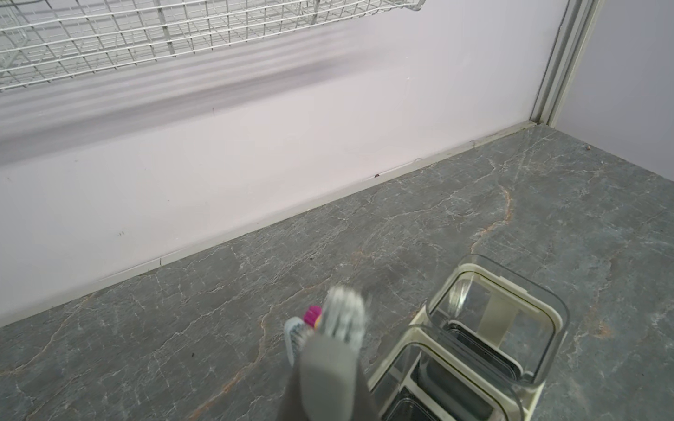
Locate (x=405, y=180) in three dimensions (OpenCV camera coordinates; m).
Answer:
(0.111, -0.048, 0.519)

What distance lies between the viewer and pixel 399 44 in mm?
447

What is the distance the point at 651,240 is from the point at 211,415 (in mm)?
534

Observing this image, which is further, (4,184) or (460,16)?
(460,16)

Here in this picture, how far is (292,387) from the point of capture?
3.15 inches

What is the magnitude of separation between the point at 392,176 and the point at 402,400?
326 millimetres

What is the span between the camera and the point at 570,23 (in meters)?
0.561

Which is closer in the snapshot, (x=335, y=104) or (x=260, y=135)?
(x=260, y=135)

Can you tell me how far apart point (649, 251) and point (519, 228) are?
0.136 metres

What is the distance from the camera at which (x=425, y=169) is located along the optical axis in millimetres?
538

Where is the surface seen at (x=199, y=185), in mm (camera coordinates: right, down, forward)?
(-188, -33, 415)

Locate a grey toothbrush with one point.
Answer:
(333, 365)

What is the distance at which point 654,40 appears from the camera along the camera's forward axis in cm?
49.5

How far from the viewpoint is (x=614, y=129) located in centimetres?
57.1

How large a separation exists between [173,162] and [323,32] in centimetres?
24.7

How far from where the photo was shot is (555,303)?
23.1 centimetres

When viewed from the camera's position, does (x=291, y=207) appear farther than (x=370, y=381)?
Yes

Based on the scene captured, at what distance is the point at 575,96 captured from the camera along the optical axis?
606 millimetres
